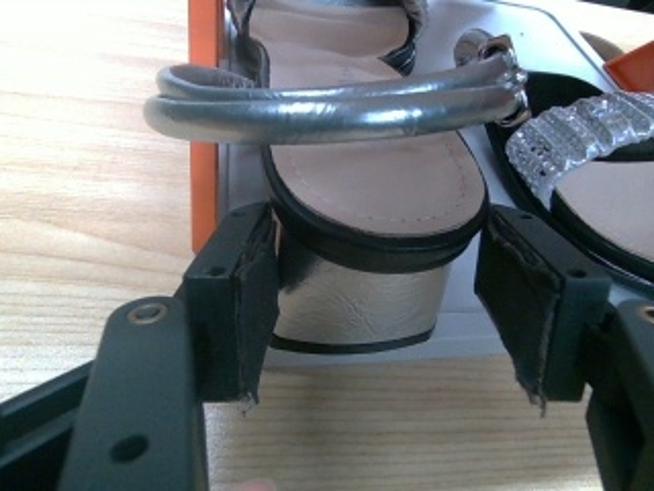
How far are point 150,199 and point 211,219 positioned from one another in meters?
0.043

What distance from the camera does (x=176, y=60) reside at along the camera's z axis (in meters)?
0.213

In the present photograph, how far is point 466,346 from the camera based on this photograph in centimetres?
14.0

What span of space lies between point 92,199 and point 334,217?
10.7 centimetres

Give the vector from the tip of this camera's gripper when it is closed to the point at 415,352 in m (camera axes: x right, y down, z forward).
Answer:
(0.012, 0.032, 0.027)

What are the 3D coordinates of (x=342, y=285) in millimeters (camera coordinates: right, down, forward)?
(3, 9, 96)

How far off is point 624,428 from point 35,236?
0.161 metres

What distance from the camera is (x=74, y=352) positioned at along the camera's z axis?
125mm

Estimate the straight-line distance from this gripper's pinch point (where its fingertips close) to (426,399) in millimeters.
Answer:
52

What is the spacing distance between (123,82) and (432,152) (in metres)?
0.153

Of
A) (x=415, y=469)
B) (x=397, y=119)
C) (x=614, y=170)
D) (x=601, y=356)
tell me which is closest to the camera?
(x=601, y=356)

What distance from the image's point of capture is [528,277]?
0.081 meters

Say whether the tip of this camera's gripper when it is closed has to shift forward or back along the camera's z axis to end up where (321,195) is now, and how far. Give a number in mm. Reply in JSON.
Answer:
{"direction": "back", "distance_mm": 18}

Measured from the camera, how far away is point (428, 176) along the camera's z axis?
10.1 cm

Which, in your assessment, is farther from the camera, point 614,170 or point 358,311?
point 614,170

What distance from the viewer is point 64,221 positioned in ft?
0.490

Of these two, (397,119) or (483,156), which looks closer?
(397,119)

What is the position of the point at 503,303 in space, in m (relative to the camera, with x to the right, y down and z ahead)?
(0.037, 0.012, 0.091)

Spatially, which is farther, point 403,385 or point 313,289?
point 403,385

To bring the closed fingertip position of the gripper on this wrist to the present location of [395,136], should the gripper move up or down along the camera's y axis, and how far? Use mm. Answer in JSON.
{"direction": "up", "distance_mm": 25}

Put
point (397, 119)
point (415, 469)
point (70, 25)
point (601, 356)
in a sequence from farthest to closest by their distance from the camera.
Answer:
point (70, 25), point (415, 469), point (397, 119), point (601, 356)

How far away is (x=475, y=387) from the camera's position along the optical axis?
137 millimetres

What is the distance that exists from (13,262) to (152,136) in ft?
0.227

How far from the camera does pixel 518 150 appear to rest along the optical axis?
168mm

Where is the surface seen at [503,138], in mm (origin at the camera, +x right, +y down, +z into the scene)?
(77, -47, 189)

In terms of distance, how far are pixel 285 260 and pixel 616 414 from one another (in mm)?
69

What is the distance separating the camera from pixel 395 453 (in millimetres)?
122
